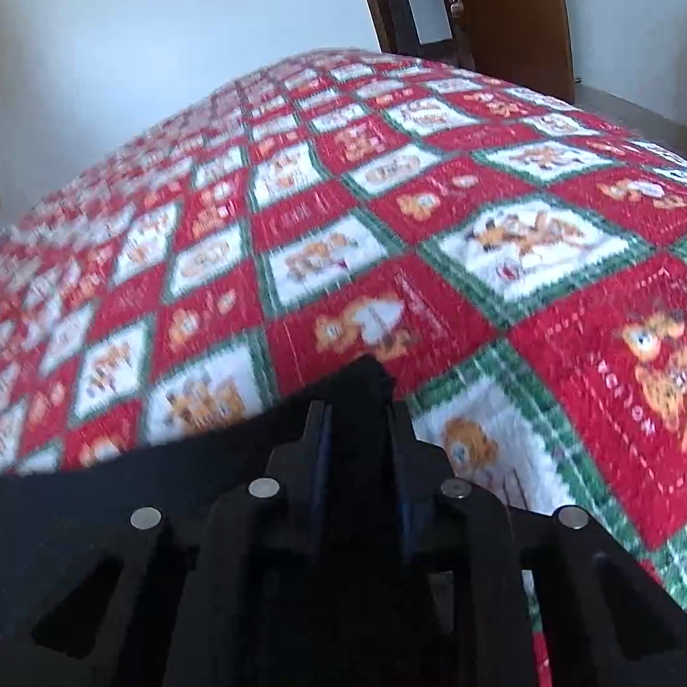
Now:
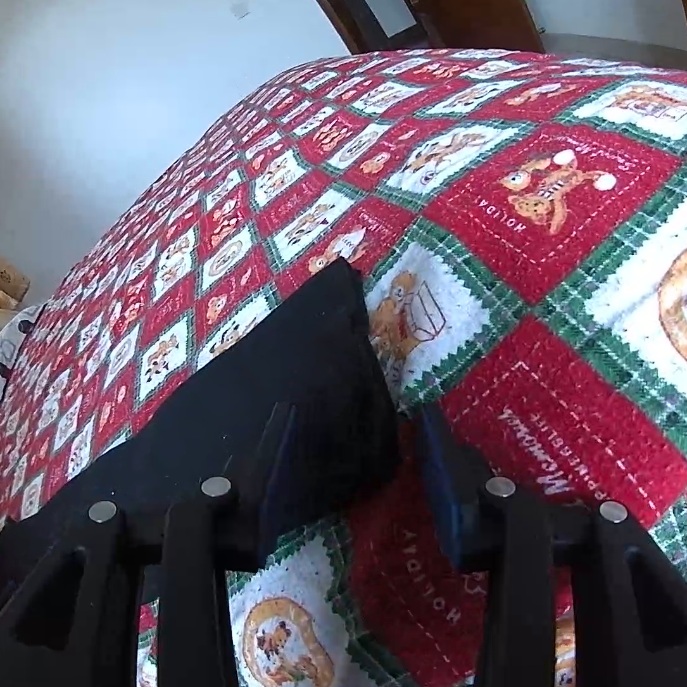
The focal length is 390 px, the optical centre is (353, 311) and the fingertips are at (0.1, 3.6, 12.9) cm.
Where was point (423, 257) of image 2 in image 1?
[511, 420]
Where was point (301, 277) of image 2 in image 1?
[303, 343]
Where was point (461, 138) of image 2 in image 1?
[550, 224]
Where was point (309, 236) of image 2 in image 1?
[319, 277]
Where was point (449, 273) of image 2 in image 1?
[552, 470]
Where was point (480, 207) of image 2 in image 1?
[598, 373]
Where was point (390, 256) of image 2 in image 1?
[449, 381]
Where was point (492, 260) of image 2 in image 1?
[609, 465]
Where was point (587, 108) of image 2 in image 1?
out of view
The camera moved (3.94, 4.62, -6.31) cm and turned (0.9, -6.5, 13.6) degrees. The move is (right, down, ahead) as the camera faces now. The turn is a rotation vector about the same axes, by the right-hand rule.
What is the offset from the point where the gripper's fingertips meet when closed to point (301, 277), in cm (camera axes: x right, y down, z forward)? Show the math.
Match in image 1: (303, 343)
Lens distortion: small
Corrected for the turn = (303, 343) rotated by (-0.9, 6.5, -13.6) degrees = (357, 354)
Parallax in y = 354 - 277 = 77 px
Pixels from centre = 354 - 311 = 43 px
Depth = (focal length · move down - pixels from centre · move ahead) / parallax = (390 · 4.62 - 43 · (-6.31)) / 77 = (1801.8 - (-271.33)) / 77 = 2073.13 / 77 = 26.9 cm
Right of the camera = (x - centre x) · depth / focal length = (301 - 353) · 26.9 / 390 = -3.6 cm
Down from the camera = (y - centre y) · depth / focal length = (277 - 311) · 26.9 / 390 = -2.3 cm
Offset = (right, down, depth) - fingertips = (-3.6, -2.3, 26.9) - (0.1, 3.6, 12.9) = (-3.7, -5.9, 14.0) cm
Between the fingers? no
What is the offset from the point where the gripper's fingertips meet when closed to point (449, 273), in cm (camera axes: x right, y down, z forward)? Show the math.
Match in image 1: (552, 470)
Lens distortion: too large to triangulate
Depth ≈ 15.0 cm
Right of the camera = (x - centre x) · depth / focal length = (449 - 353) · 15.0 / 390 = 3.7 cm
Down from the camera = (y - centre y) · depth / focal length = (273 - 311) · 15.0 / 390 = -1.5 cm
Offset = (right, down, depth) - fingertips = (3.7, -1.5, 15.0) - (0.1, 3.6, 12.9) = (3.6, -5.1, 2.1) cm
Between the fingers? no
